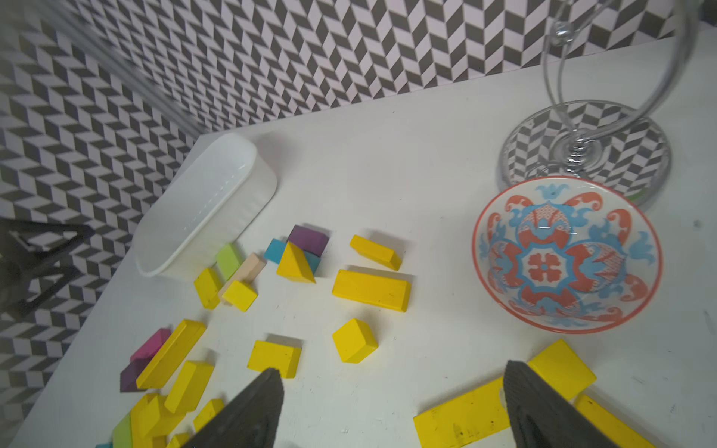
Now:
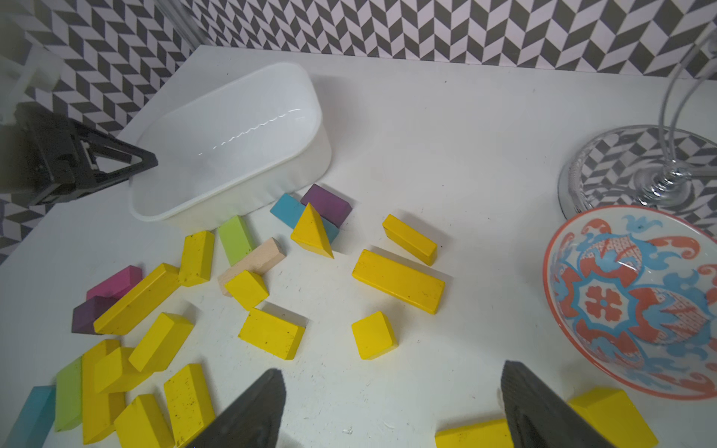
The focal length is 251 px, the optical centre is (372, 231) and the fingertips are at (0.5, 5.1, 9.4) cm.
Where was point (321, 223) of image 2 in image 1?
[303, 256]
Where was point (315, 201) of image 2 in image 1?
[296, 239]
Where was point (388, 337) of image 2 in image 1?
[362, 338]
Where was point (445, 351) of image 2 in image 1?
[417, 342]
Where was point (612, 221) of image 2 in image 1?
[528, 194]
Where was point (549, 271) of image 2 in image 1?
[480, 252]
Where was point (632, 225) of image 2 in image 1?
[547, 193]
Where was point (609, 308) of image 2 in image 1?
[549, 271]
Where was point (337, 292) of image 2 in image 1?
[323, 311]
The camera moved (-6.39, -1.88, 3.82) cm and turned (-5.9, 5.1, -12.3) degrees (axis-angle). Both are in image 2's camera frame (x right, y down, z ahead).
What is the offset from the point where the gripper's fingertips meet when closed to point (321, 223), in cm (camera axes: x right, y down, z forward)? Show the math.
In image 1: (303, 256)
Lens distortion: small
With the camera's turn undone = (303, 256) rotated by (5.9, -5.1, 12.3) degrees = (278, 212)
Disparity in x = 278 − 321 = -43 px
Pixels from centre = 278 − 372 = -94 px
Depth = (focal length × move right − pixels from centre × move ahead) / disparity = (251 × (-6.39) − (-94) × 3.82) / (-43) = (-1603.89 − (-359.08)) / (-43) = -1244.81 / (-43) = 28.9 cm
Right of the camera = (x − centre x) × depth / focal length = (321 − 372) × 28.9 / 251 = -5.9 cm
Down from the camera = (y − centre y) × depth / focal length = (223 − 231) × 28.9 / 251 = -0.9 cm
From the fingertips = (right, down, depth) − fingertips = (-5.9, -0.9, 28.9) − (0.5, 5.1, 9.4) = (-6.4, -6.0, 19.5) cm
Between the fingers? no
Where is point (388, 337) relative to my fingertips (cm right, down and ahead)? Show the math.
In image 1: (362, 338)
Lens distortion: small
With the camera's turn undone = (362, 338) rotated by (5.9, -5.1, 12.3) degrees = (321, 303)
Disparity in x = 321 − 388 = -67 px
Pixels from centre = 321 − 372 = -51 px
Depth = (focal length × move right − pixels from centre × move ahead) / disparity = (251 × (-6.39) − (-51) × 3.82) / (-67) = (-1603.89 − (-194.82)) / (-67) = -1409.07 / (-67) = 21.0 cm
Right of the camera ≈ 1.3 cm
Down from the camera ≈ 8.2 cm
From the fingertips = (right, down, depth) − fingertips = (1.3, 8.2, 21.0) − (0.5, 5.1, 9.4) = (0.8, 3.1, 11.6) cm
Between the fingers? no
